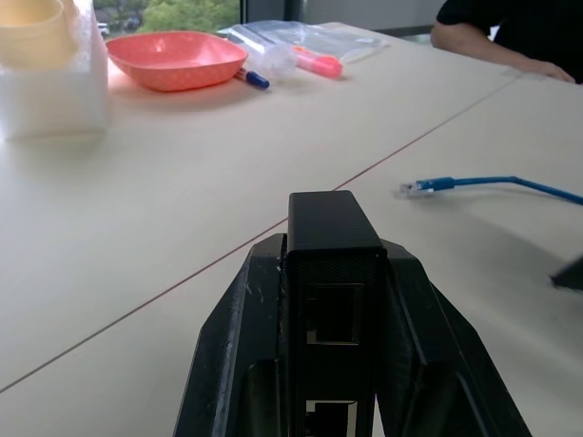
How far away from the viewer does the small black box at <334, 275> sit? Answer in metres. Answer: Estimated at 0.07 m.
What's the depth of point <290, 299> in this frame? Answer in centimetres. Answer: I'd estimate 7 cm.
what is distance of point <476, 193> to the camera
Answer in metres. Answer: Around 0.26 m.
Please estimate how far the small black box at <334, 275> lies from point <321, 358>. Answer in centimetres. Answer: 2 cm or so.
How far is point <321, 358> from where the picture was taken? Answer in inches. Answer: Its depth is about 3 in.
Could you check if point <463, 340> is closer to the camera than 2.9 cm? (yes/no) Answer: no
